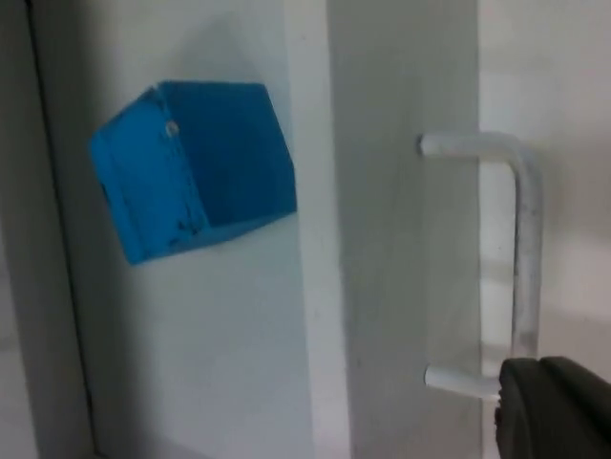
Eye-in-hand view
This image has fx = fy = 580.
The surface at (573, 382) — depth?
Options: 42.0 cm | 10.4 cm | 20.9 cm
10.4 cm
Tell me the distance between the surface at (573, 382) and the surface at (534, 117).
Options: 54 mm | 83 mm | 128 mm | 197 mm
83 mm
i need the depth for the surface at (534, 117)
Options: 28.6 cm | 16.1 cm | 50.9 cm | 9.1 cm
16.1 cm
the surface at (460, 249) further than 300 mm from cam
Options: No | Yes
No
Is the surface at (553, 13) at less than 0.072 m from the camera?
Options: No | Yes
No
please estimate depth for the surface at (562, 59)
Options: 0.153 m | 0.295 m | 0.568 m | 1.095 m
0.153 m
